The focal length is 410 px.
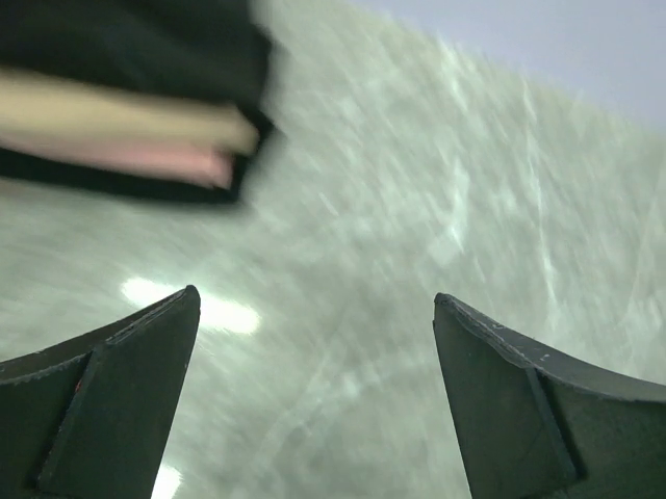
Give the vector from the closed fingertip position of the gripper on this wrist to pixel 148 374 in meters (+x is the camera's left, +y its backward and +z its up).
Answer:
(0.043, 0.040, -0.015)

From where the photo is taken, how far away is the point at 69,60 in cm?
26.8

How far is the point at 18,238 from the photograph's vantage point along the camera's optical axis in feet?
1.132

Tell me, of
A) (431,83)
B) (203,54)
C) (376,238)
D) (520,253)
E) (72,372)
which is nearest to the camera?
(72,372)

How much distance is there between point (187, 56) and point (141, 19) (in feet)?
0.125

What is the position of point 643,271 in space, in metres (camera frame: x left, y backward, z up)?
(-0.377, -0.486, -0.024)

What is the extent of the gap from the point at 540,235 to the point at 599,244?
0.270 feet

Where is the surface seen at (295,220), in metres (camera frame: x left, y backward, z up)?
(0.036, -0.404, 0.031)

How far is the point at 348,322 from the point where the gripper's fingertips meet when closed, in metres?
0.246

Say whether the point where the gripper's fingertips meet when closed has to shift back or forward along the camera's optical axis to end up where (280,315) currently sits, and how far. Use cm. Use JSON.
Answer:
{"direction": "forward", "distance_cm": 22.8}

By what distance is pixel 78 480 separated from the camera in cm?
8.1

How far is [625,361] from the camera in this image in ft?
1.467

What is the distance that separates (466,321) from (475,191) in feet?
1.242

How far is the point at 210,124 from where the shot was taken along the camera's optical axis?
1.050 feet

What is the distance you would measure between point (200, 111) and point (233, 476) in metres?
0.297

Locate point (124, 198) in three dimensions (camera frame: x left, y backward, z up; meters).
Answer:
(0.190, -0.371, 0.050)

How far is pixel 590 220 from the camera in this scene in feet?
1.601

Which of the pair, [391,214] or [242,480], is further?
[391,214]

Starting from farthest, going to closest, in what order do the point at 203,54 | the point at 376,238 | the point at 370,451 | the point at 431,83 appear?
the point at 431,83 > the point at 376,238 > the point at 370,451 > the point at 203,54

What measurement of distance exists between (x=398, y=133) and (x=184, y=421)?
1.181ft

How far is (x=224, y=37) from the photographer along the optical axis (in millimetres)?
330

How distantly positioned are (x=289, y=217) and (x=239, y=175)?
6.5cm

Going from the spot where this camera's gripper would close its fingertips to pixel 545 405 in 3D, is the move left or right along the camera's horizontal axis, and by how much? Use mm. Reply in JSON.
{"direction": "right", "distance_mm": 44}

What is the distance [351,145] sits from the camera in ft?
1.447

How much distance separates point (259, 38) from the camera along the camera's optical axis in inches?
17.65

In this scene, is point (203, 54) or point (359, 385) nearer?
point (203, 54)
